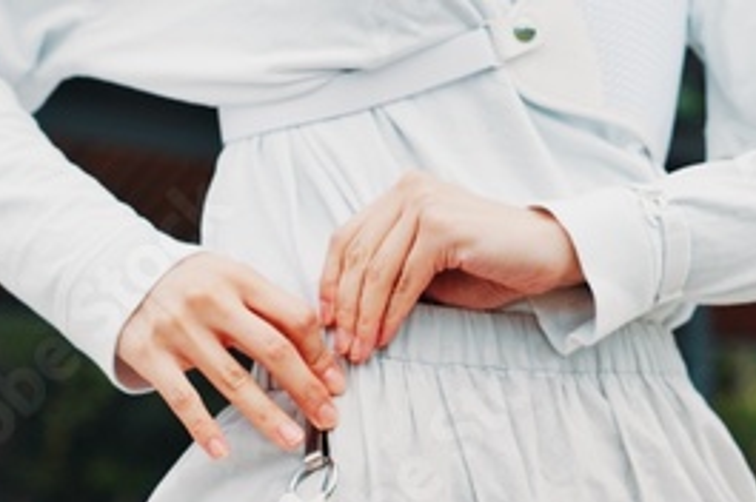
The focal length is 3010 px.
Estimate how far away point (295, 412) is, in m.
1.695
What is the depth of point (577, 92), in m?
1.767
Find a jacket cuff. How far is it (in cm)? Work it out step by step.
Position in the image: (617, 263)
Endpoints: (560, 349), (660, 189)
Apparent span = √((660 − 560)² + (349 − 189)²) = 189 px
Real span ≈ 10.6 cm
Distance = focal length × real span / apparent span = 3010 × 10.6 / 189 = 168.8 cm
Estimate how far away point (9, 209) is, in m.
1.726
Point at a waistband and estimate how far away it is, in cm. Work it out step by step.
Position in the image: (526, 346)
Endpoints: (395, 337), (680, 357)
Apparent span = √((680 − 395)² + (357 − 337)²) = 286 px
Real span ≈ 16.3 cm
Distance = focal length × real span / apparent span = 3010 × 16.3 / 286 = 171.5 cm
